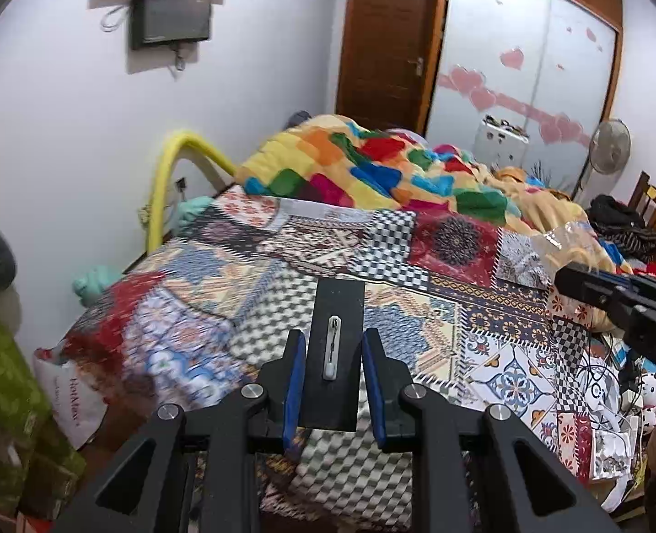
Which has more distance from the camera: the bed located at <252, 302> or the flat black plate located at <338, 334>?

The bed.

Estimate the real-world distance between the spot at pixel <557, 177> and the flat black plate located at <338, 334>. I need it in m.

2.554 m.

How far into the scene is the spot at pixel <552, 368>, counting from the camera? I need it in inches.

14.4 in.

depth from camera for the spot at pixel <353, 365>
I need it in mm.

114 mm.

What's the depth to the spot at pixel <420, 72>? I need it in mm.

2079 mm.

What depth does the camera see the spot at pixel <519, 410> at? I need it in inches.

12.5 in.

